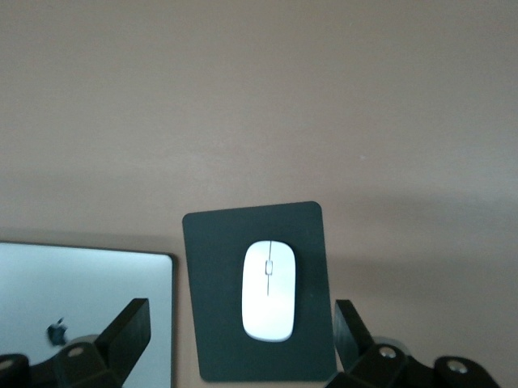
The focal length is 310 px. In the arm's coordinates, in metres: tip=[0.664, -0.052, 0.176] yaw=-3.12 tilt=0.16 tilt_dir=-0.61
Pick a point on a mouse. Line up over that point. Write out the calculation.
Mouse: pixel (269, 288)
Going straight down, the gripper lands at: (273, 255)
Offset right in the image: about -0.005 m
Offset up in the image: about -0.036 m
Image right, in the arm's axes = (cos(yaw), sin(yaw)) = (cos(-3.12), sin(-3.12)) = (-1.000, -0.022)
Image up, in the arm's axes = (-sin(yaw), cos(yaw)) = (0.022, -1.000)
Move = offset right * image right + offset up * image up = -0.005 * (-1.000, -0.022) + (-0.036) * (0.022, -1.000) = (0.004, 0.036) m
Goal = tip + move = (0.664, -0.052) + (0.004, 0.036) = (0.668, -0.016) m
Distance to move = sqrt(0.004^2 + 0.036^2) = 0.036 m
Lined up already (within 0.02 m)? 0.036 >= 0.02, so no
